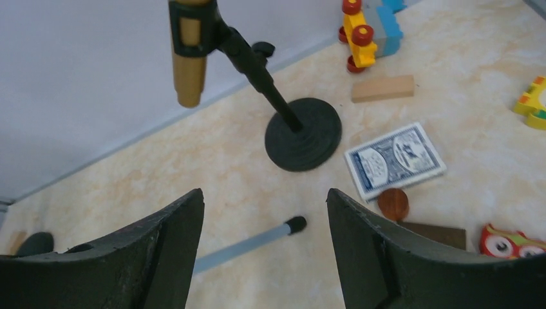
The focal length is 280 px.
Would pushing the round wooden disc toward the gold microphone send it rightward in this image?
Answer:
no
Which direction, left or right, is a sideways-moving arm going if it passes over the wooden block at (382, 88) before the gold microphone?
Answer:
left
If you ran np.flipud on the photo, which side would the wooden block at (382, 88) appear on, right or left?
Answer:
right
